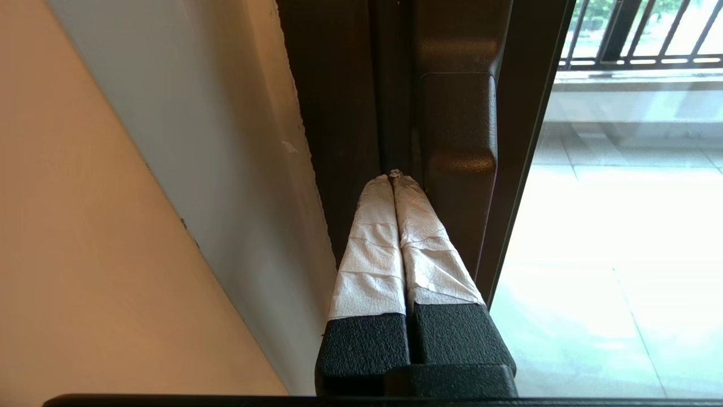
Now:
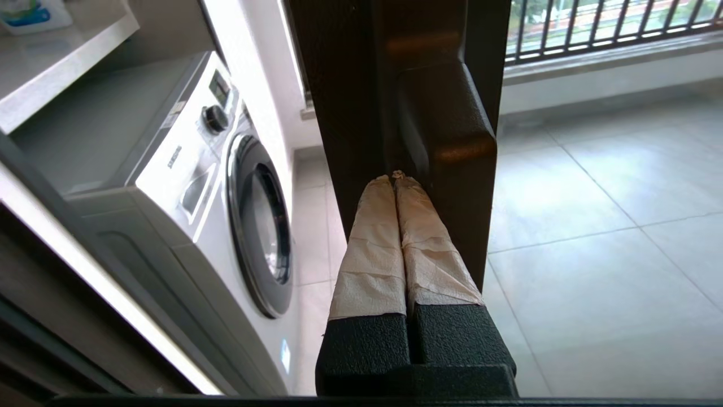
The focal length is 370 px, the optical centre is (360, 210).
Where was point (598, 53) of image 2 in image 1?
out of view
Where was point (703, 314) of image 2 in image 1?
out of view
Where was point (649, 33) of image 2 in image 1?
out of view
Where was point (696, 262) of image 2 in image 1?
out of view
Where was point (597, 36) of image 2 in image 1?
out of view
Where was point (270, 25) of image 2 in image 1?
out of view
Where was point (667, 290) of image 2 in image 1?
out of view
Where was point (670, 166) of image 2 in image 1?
out of view
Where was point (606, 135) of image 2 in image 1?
out of view
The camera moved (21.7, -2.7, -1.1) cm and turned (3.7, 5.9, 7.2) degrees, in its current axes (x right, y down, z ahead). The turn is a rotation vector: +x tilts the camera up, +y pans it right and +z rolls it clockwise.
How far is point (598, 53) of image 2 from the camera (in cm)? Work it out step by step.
In image 1: out of view, so can't triangulate
Depth: about 188.5 cm
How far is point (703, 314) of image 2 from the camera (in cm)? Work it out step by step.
In image 1: out of view, so can't triangulate
Depth: about 113.0 cm
